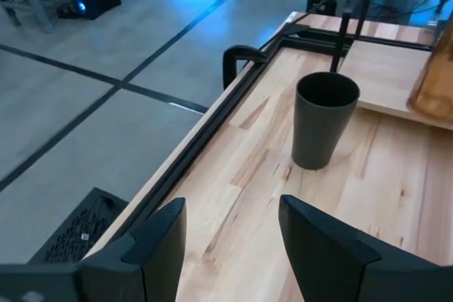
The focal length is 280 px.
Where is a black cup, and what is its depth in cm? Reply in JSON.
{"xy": [327, 96], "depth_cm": 40.0}
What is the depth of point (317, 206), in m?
0.397
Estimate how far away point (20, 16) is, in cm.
333.6
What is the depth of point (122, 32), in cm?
278.3
